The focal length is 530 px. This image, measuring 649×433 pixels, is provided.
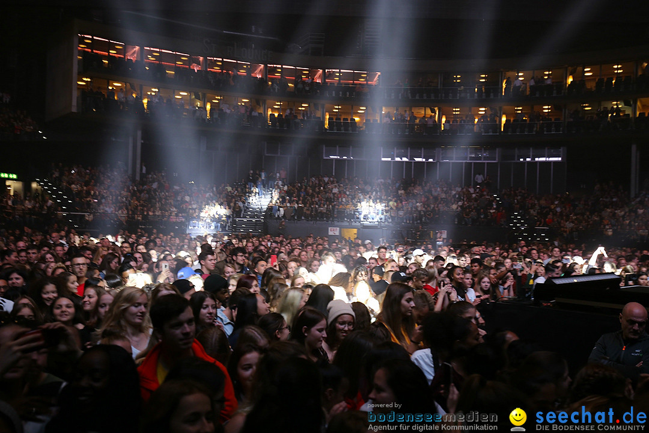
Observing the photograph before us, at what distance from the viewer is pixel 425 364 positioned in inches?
173

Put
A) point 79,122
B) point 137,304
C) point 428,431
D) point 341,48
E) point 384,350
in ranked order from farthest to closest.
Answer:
point 341,48 > point 79,122 > point 137,304 > point 384,350 > point 428,431

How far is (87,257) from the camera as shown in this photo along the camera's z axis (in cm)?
1170

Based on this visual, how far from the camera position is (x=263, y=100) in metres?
42.4

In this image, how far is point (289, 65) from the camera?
41.7 meters

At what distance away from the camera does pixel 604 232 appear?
27250mm

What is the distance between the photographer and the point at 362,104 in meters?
42.4

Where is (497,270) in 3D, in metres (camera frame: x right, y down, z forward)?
(3.78, 1.19, 11.61)

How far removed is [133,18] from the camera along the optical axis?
37000 mm

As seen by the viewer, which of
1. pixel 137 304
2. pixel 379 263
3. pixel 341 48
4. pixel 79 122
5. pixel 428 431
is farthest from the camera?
pixel 341 48

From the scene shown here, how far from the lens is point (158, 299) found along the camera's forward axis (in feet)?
13.1

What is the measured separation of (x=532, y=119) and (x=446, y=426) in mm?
40230

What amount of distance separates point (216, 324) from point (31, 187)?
1340 inches

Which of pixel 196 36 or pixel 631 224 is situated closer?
pixel 631 224

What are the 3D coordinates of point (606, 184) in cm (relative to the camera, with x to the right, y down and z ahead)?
(1927, -220, 3641)

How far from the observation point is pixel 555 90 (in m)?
37.8

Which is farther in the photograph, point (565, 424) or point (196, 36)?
point (196, 36)

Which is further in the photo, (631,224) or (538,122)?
(538,122)

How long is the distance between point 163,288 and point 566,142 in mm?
38209

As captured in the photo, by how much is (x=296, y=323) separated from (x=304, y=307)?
0.64ft

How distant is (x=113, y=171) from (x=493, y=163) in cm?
2750

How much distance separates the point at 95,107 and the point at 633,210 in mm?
32388

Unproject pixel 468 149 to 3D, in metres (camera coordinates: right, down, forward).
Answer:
(11.22, -5.22, 41.47)
